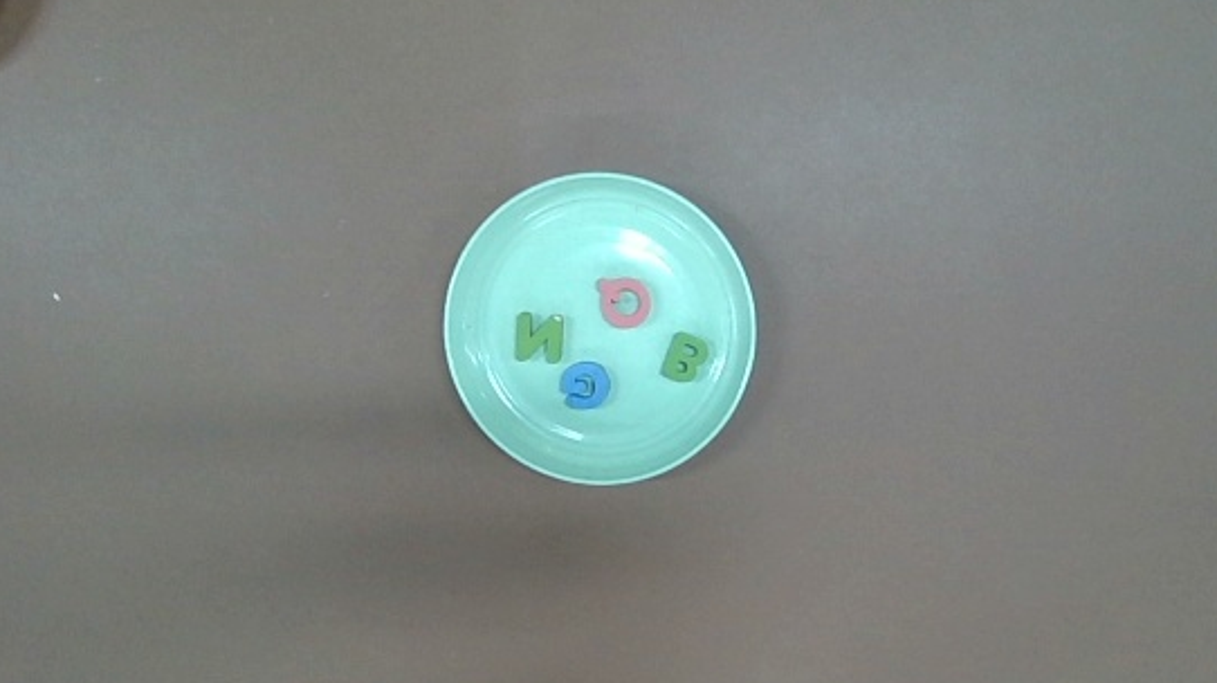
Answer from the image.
width of the light green plate at (600, 331)? I need it in m. Format: JSON
Answer:
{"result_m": 0.198}
Camera distance of the green p-like letter at (546, 335)? I need it in m. Format: JSON
Answer:
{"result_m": 0.572}
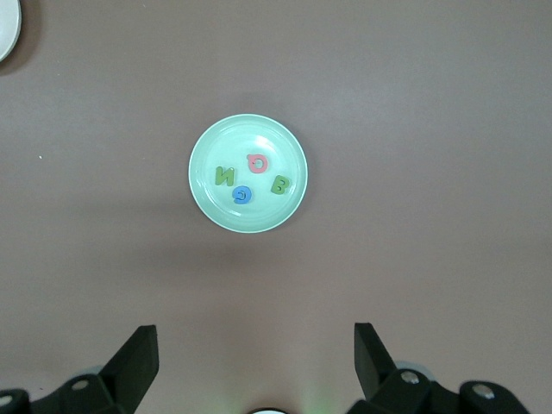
Camera distance of the green p-like letter at (222, 176)? I need it in m. Format: JSON
Answer:
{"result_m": 0.575}
